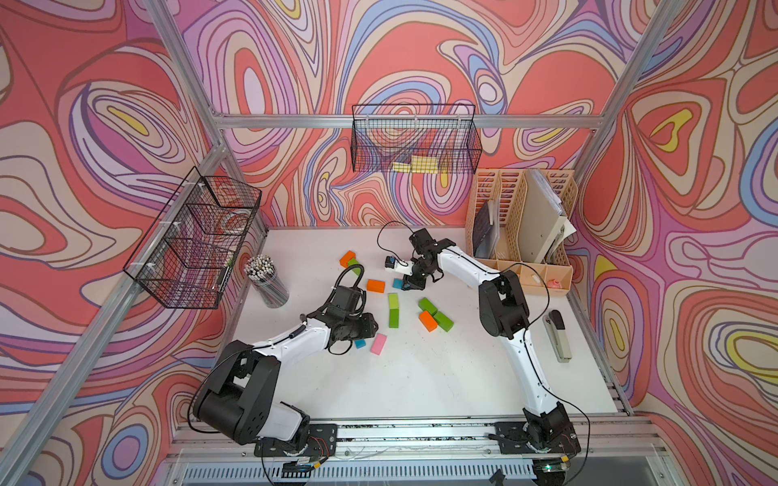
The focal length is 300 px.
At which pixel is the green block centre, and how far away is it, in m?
(393, 315), 0.974 m
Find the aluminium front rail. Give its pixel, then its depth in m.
(627, 438), 0.767 m
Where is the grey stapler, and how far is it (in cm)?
(554, 322), 91.3 cm
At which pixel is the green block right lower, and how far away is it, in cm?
(445, 323), 93.9 cm
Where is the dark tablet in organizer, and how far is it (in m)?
(486, 236), 1.060 m
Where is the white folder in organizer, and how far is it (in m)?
(543, 224), 0.883 m
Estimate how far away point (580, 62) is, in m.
0.82
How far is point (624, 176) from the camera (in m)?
0.85
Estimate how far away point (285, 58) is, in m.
0.80
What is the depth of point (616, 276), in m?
0.89
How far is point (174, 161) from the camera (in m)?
0.77
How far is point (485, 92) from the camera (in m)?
0.88
